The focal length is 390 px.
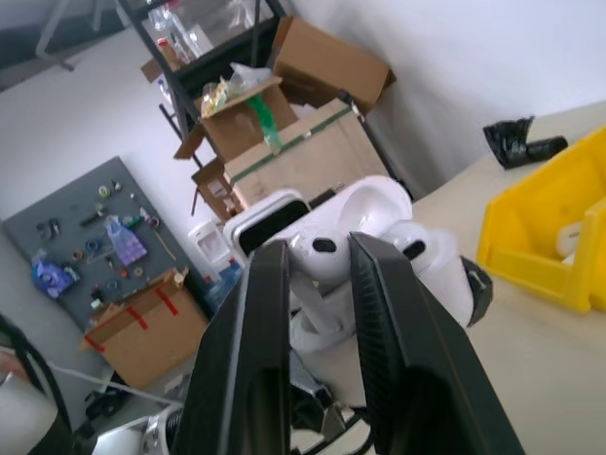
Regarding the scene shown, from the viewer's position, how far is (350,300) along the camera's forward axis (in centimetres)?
10.7

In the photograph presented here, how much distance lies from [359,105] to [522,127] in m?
0.45

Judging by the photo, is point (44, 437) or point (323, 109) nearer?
point (44, 437)

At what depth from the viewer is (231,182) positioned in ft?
3.26

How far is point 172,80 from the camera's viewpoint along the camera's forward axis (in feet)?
3.98

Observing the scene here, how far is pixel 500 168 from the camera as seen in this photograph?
2.542 ft

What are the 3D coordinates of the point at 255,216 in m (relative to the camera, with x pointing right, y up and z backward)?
(-0.028, 0.006, -0.225)

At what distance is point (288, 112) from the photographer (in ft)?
3.36

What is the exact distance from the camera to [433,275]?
0.11 metres

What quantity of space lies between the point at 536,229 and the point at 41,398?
0.49 m

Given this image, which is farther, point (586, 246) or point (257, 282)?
point (586, 246)

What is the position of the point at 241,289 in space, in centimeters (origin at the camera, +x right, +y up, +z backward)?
(-1.2, -1.2, -7.3)

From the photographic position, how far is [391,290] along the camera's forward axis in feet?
0.23

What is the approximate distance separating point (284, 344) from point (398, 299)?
0.02m

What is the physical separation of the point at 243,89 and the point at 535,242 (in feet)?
2.61

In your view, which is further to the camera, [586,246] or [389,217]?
[586,246]

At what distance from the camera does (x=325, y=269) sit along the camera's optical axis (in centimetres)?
9.8
